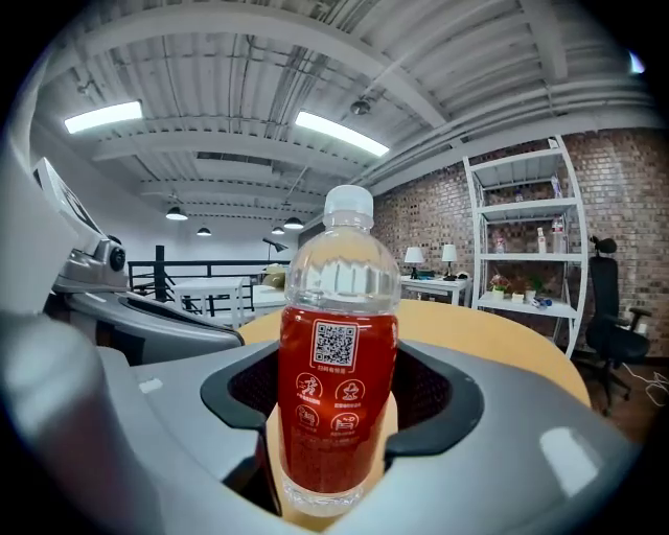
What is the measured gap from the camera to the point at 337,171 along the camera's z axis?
277.1 cm

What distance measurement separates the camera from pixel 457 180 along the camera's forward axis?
172.2 centimetres

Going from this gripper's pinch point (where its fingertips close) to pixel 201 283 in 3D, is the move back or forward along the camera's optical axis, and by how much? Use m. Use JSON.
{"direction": "forward", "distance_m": 1.127}

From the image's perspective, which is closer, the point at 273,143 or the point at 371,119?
the point at 371,119

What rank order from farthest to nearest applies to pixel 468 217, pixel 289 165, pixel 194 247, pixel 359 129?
pixel 194 247 → pixel 289 165 → pixel 359 129 → pixel 468 217

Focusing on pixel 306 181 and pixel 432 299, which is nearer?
pixel 432 299

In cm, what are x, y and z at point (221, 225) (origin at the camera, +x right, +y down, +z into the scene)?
(-405.4, -134.5, 469.8)

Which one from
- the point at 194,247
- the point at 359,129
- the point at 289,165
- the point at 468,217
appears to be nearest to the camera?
the point at 468,217

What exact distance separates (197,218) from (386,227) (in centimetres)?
600.6

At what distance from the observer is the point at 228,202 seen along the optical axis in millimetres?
4479

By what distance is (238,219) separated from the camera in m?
4.984

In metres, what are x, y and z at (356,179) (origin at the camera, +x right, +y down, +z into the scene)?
(0.382, -1.622, 2.797)

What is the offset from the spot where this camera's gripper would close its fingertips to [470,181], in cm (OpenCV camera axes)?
(125.5, -82.2, 99.6)

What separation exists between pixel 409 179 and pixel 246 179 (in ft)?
10.101

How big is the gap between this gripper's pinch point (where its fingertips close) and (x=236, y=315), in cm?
145.4

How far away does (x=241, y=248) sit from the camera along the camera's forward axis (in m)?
5.194

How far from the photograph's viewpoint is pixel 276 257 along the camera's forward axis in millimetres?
5591

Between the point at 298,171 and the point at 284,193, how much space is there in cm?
107.5

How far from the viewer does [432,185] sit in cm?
206.8

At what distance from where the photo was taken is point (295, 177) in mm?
3130

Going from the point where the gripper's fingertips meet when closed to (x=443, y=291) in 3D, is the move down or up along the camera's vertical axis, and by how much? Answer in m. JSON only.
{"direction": "down", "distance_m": 0.222}

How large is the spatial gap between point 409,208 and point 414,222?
0.270 meters

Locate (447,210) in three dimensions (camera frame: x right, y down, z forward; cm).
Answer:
(156.5, -75.0, 189.3)

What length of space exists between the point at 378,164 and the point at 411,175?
0.602 m

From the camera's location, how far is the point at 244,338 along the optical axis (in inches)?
16.23

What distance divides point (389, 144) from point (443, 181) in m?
1.141

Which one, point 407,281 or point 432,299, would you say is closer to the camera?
point 407,281
